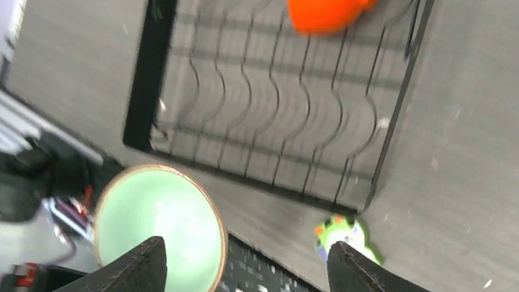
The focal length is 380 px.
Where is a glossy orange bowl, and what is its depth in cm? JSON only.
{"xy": [326, 5], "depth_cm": 31.3}
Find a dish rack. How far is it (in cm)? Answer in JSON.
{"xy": [267, 104], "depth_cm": 43.7}
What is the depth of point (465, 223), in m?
0.363
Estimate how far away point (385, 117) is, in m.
0.384
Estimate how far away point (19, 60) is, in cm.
61.0
